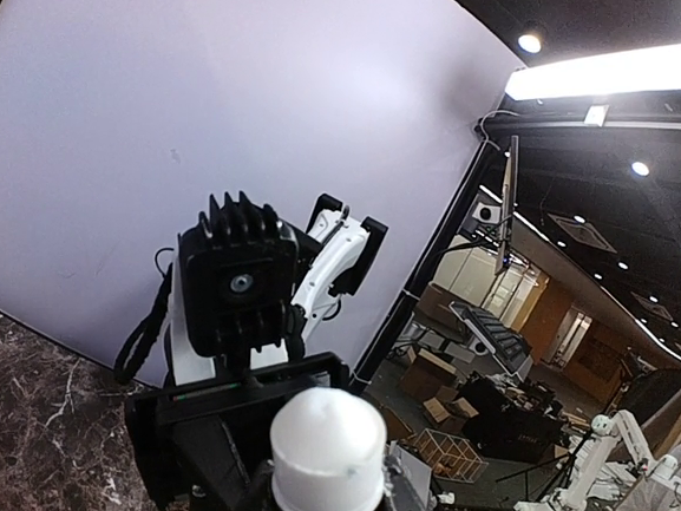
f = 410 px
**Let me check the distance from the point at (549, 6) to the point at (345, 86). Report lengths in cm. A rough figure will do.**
217

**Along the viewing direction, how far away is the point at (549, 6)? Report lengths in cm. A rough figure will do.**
194

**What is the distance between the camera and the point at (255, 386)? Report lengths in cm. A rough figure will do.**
16

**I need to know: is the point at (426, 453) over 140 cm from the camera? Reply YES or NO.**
YES.

